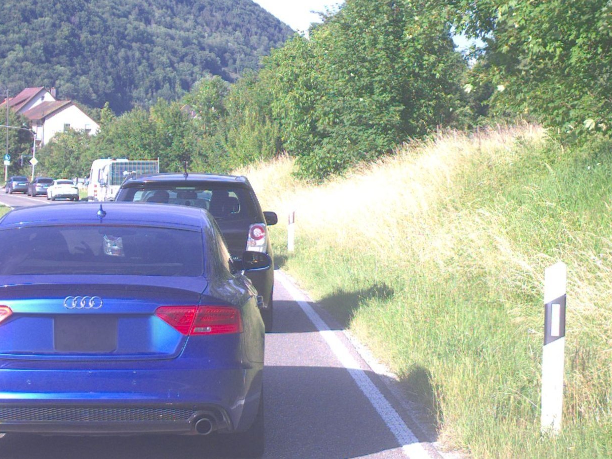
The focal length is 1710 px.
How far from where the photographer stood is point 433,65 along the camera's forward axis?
5778 cm

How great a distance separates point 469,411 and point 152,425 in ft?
10.1

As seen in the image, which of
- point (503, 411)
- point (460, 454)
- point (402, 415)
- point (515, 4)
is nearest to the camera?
point (460, 454)

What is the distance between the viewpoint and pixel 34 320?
8.31 m

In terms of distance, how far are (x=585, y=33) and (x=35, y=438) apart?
63.4ft

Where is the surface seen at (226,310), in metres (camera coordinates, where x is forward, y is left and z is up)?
(8.46, 0.39, -0.40)

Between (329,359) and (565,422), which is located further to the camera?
(329,359)

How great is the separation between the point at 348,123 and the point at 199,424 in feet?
185

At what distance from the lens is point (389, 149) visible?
186 feet

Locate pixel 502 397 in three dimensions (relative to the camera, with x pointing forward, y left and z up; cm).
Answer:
(1081, -124, -105)

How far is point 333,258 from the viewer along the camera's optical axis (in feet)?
99.8

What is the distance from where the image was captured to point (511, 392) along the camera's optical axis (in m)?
11.2

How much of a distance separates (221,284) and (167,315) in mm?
451

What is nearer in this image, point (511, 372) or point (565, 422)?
point (565, 422)

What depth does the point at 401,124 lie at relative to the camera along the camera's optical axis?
57.7 m

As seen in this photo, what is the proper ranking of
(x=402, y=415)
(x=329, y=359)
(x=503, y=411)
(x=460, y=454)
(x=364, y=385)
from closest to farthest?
(x=460, y=454) < (x=503, y=411) < (x=402, y=415) < (x=364, y=385) < (x=329, y=359)

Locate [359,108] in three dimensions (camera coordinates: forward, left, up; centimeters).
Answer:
(5844, -182, 411)

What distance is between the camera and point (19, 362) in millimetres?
8287

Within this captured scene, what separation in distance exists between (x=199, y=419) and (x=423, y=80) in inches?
1923

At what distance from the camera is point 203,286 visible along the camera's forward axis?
848 centimetres

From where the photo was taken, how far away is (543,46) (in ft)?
93.8

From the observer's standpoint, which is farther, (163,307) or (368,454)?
(368,454)

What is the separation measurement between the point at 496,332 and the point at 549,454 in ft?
22.3
